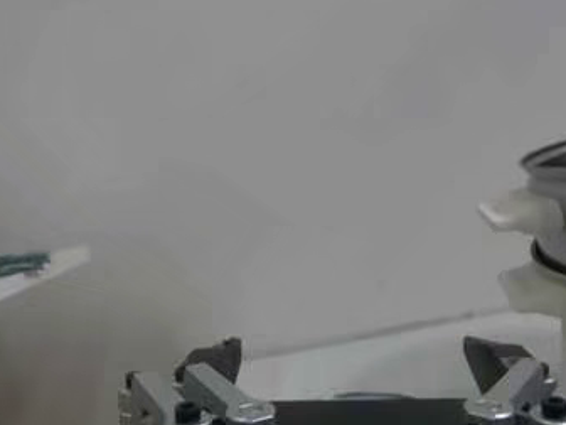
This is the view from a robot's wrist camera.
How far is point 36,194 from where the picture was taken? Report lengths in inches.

approx. 31.8 in

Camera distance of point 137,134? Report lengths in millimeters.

approx. 766 mm

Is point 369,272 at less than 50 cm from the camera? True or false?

false

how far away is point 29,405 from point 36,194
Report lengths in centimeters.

approx. 32.3 cm

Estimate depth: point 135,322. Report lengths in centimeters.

approx. 80.9 cm

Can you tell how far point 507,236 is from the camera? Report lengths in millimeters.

approx. 695 mm

